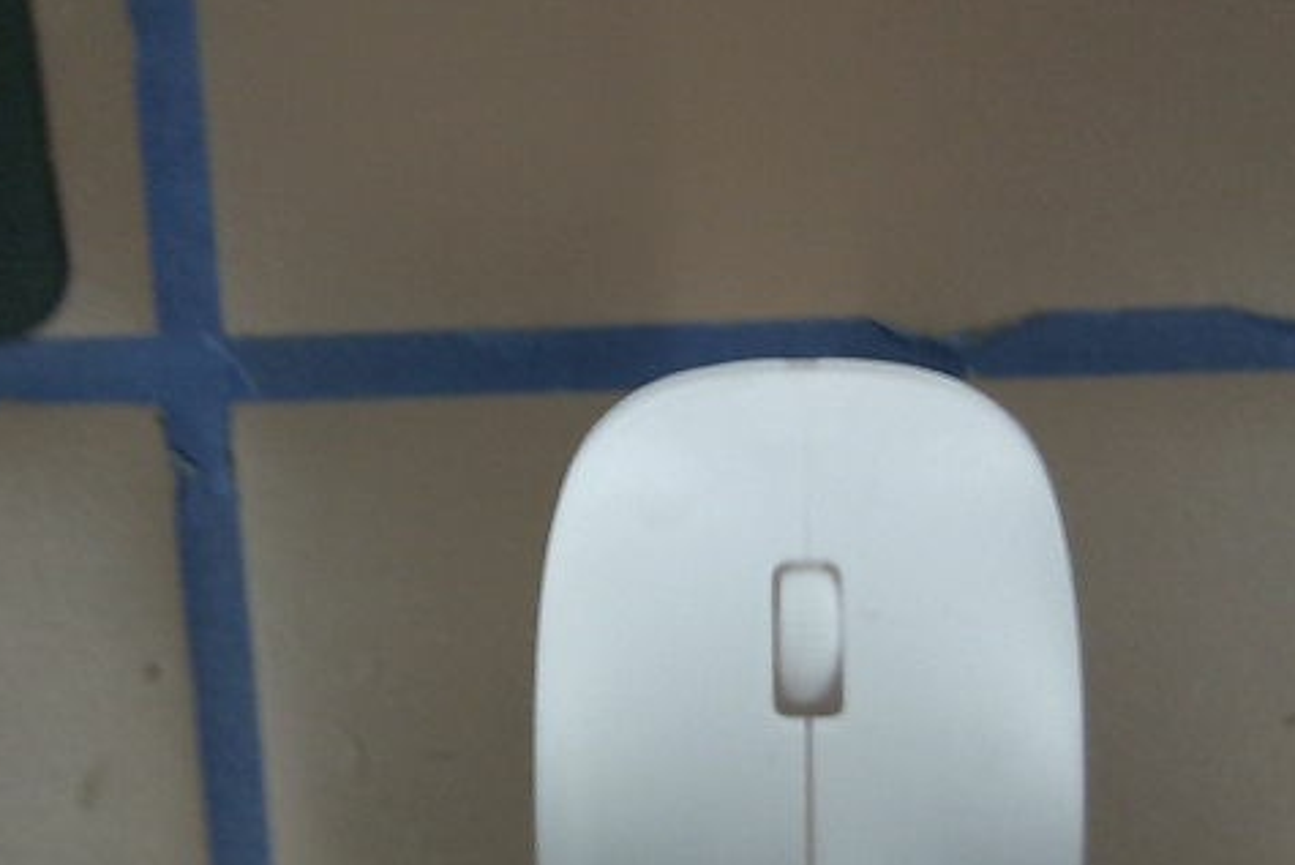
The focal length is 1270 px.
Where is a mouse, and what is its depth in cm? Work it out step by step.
Pixel: (811, 732)
Opposite edges: (535, 754), (1080, 754)
Span in pixels = 1080 - 535 = 545 px
Physical span ≈ 5.8 cm
Distance = focal length × physical span / span in pixels = 1270 × 5.8 / 545 = 13.5 cm
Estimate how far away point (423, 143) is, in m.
0.187
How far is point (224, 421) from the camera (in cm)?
19.2
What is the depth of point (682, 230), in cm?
18.9
